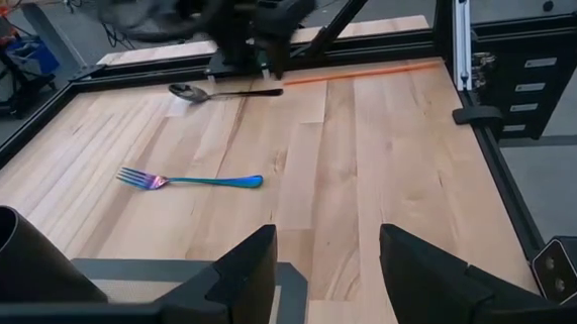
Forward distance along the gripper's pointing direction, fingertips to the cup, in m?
approximately 0.104 m

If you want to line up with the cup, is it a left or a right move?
left

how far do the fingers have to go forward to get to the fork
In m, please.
approximately 0.333 m

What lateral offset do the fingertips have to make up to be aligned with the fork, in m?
left: 0.246 m

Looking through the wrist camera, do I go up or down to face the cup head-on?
down

